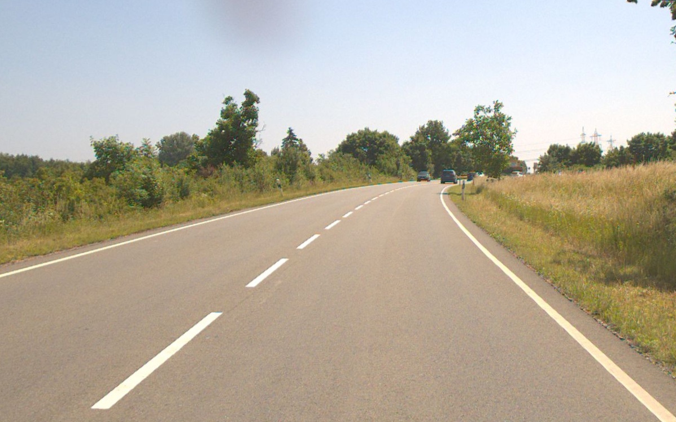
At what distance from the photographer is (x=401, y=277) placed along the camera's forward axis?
42.4 feet

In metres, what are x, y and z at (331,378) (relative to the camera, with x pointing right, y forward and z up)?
(-0.04, 6.79, -1.18)

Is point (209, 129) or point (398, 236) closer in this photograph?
point (398, 236)

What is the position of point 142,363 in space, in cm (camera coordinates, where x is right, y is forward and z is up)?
(-149, 723, -112)

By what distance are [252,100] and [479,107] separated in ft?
54.5

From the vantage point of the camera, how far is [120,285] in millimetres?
11936

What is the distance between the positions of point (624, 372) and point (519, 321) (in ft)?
7.49

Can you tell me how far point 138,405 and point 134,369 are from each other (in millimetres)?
1220

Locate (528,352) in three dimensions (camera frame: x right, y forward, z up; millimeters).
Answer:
(1611, 7673, -1146)

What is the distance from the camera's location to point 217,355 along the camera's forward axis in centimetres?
759

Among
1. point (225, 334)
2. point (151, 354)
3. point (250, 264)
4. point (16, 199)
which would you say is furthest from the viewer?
point (16, 199)

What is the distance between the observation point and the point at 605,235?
59.2 ft

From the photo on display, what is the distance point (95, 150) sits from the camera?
57.9 meters

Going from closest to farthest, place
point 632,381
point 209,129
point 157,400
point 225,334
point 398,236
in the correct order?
point 157,400
point 632,381
point 225,334
point 398,236
point 209,129

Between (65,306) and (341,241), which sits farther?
(341,241)

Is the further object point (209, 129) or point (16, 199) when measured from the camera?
point (209, 129)

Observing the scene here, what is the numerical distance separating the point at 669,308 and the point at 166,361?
19.5ft

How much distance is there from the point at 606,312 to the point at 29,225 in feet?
49.0

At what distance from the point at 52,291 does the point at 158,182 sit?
23.8 m

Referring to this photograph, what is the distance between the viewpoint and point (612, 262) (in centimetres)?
1613

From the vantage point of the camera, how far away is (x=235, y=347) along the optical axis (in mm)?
7990

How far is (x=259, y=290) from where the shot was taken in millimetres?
11507

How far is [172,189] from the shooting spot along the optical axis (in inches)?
1446
